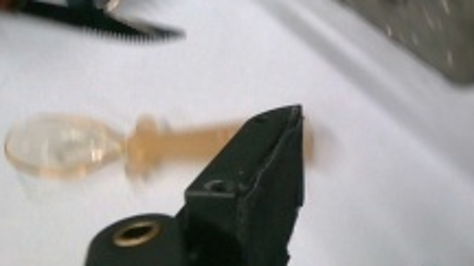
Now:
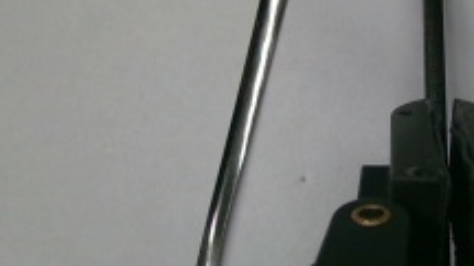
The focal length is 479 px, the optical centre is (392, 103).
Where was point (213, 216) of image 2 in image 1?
out of view
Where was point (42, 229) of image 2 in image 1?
out of view
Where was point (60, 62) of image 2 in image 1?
out of view
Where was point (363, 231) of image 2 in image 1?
on the gripper
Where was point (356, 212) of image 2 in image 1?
on the gripper
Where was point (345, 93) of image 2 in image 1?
out of view
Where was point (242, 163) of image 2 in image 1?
out of view
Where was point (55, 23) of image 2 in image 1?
out of view
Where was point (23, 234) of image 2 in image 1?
out of view
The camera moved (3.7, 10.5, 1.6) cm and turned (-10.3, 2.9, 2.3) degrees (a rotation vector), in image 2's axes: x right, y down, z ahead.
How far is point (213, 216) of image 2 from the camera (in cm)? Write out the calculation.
Same point in image 1: out of view, so can't triangulate
Estimated depth ≈ 12.1 cm
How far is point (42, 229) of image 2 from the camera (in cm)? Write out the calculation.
Same point in image 1: out of view, so can't triangulate
Estimated depth ≈ 12.3 cm
